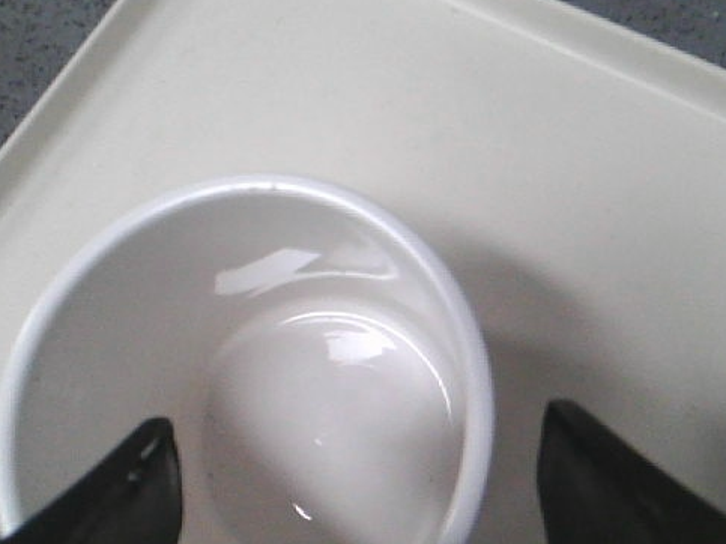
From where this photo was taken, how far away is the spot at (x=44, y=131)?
25.6 cm

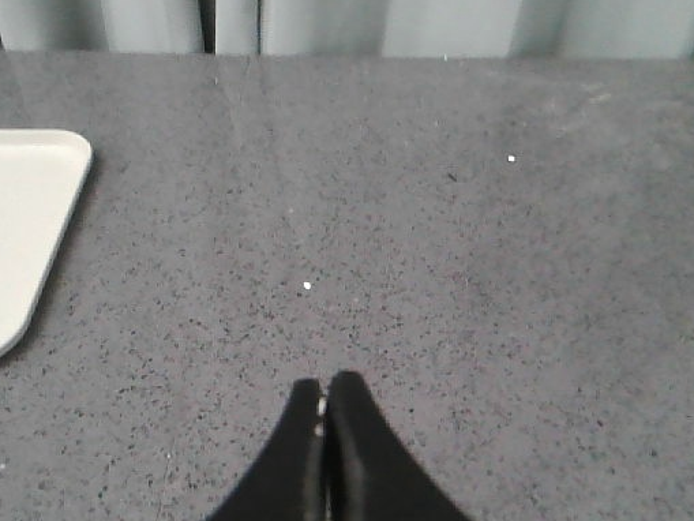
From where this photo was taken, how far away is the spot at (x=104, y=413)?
34.1 cm

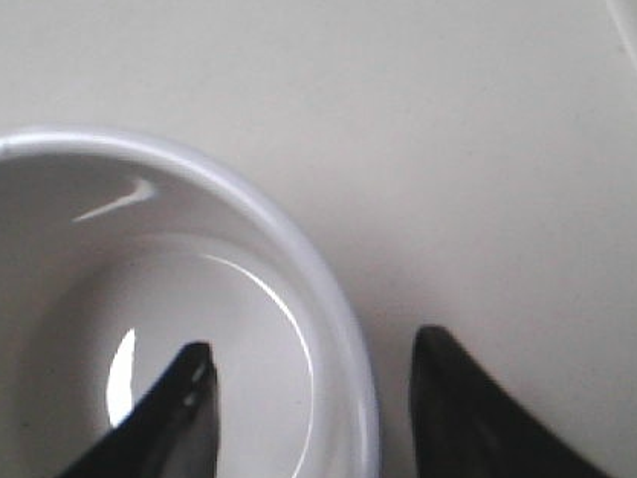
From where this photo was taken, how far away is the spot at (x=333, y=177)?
20.6 cm

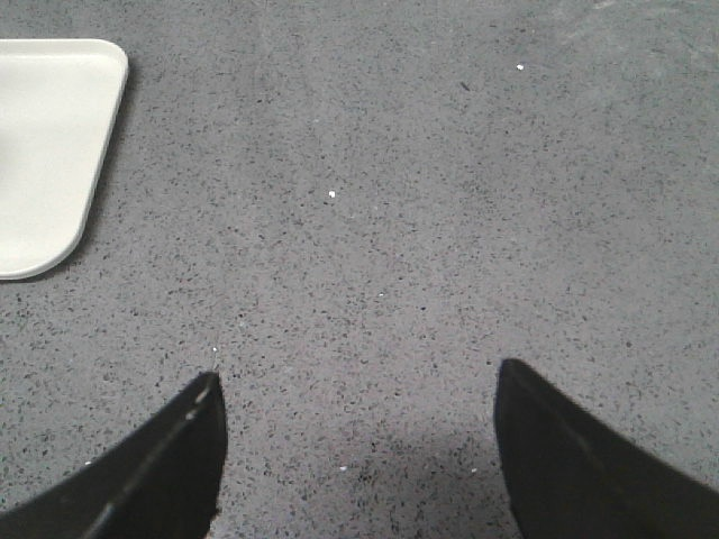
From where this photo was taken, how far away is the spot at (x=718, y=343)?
32.2 cm

